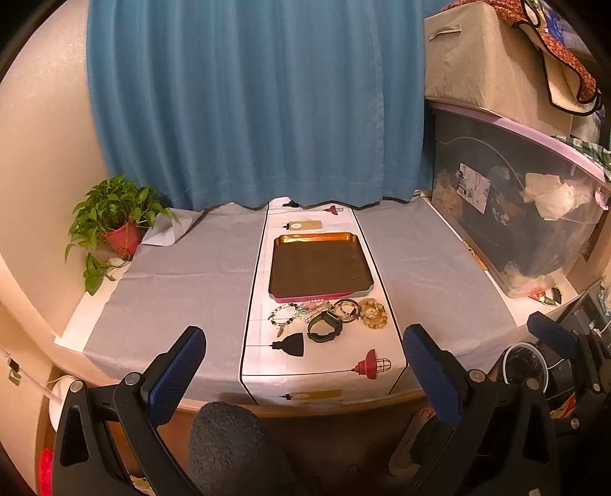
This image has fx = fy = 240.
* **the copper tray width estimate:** 26 centimeters
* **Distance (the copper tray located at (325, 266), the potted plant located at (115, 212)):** 72 centimeters
